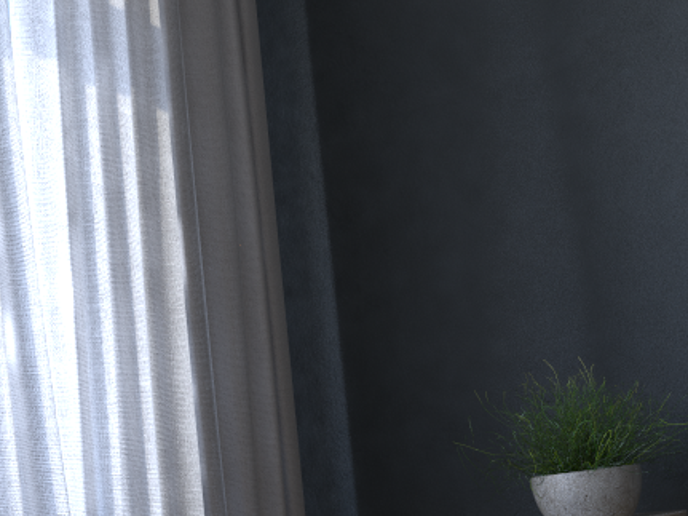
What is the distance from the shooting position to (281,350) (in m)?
3.38

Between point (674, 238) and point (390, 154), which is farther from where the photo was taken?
point (390, 154)

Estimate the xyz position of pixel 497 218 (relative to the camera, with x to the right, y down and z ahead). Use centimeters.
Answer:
(39, -10, 355)

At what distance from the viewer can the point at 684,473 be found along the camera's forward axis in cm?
327

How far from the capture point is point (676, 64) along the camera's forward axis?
11.1ft

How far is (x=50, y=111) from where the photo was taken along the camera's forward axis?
2785 mm

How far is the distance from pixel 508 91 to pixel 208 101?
30.8 inches

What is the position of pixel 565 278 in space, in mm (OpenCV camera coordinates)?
(545, 52, 3449)

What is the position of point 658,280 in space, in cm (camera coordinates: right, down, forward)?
(75, 5, 334)

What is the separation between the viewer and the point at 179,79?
10.4ft

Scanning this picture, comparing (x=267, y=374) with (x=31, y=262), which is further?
(x=267, y=374)

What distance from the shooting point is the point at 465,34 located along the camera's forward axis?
3.64m

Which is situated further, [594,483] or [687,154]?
[687,154]

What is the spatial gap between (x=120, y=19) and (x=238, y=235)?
593mm

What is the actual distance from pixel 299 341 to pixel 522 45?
0.97 meters

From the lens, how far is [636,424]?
3.07 metres

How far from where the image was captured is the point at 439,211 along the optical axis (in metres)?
3.62

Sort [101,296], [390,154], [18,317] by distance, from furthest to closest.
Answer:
[390,154], [101,296], [18,317]

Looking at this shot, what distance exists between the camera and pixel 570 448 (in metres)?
2.87

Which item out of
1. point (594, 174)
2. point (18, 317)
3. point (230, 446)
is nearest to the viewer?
point (18, 317)

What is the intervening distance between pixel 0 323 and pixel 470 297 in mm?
1418

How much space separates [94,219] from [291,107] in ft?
3.80

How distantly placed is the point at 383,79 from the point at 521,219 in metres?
0.55
